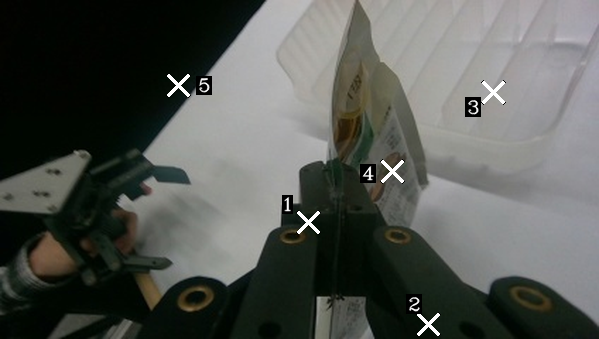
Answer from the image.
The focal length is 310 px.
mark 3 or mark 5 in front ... mark 3
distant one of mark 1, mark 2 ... mark 1
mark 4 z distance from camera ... 15 cm
